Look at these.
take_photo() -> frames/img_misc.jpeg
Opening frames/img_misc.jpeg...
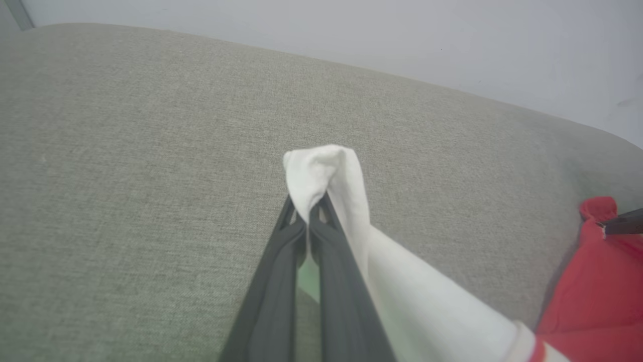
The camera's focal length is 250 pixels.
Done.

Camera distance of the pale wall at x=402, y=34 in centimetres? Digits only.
49.1

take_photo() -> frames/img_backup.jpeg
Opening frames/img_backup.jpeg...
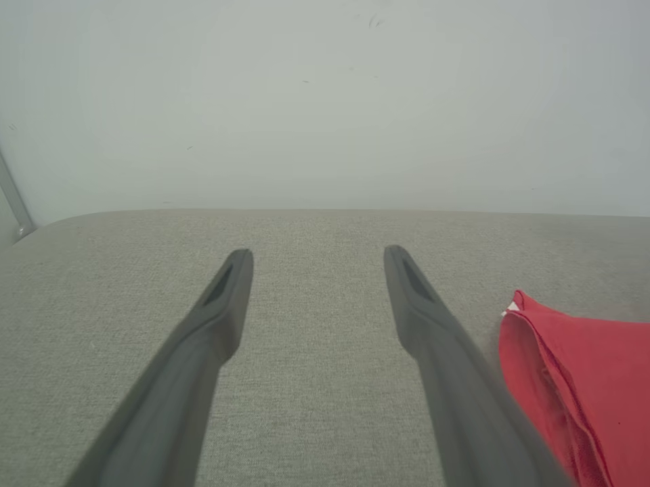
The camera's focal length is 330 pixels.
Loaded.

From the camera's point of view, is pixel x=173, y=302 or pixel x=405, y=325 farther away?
pixel x=173, y=302

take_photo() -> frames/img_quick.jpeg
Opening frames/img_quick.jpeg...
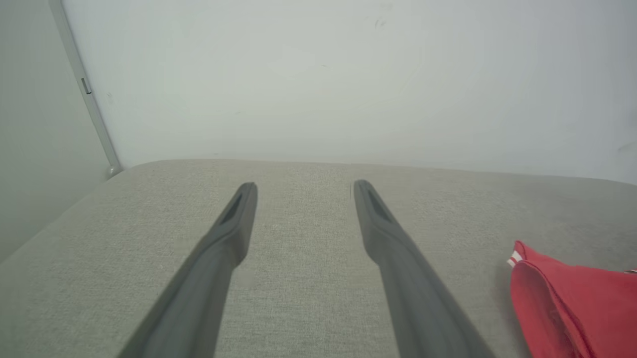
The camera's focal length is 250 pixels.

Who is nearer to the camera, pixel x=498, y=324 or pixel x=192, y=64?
pixel x=498, y=324

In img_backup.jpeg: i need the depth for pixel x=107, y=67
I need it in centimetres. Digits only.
53.8

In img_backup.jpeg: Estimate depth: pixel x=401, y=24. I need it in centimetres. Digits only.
51.6

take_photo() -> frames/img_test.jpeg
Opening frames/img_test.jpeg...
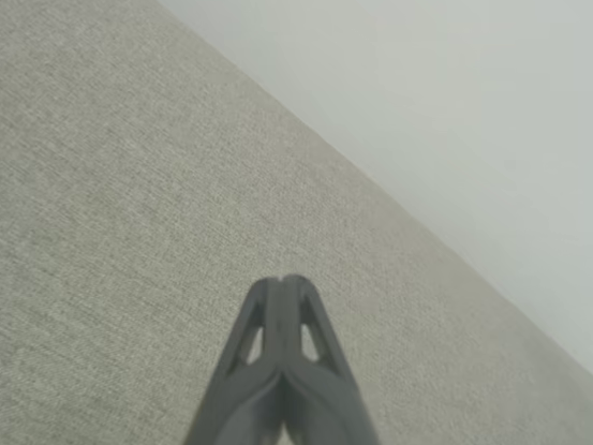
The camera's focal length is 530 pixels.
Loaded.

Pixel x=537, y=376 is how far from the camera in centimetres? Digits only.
43.5

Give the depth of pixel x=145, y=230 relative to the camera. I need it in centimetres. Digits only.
24.4

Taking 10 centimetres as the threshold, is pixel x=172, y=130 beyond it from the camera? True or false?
true

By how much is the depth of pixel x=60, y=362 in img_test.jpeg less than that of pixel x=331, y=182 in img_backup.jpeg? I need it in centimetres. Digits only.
47.8

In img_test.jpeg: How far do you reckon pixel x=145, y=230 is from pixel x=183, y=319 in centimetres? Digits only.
4.7

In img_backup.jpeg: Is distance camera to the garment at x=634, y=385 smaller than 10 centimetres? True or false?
false

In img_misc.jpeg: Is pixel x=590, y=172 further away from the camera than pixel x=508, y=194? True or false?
true

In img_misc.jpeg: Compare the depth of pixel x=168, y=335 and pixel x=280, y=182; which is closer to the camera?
pixel x=168, y=335

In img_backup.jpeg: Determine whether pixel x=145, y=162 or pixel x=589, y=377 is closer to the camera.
pixel x=589, y=377

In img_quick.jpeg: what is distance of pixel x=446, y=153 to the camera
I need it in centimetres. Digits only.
65.3

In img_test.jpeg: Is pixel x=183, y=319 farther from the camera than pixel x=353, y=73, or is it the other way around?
pixel x=353, y=73

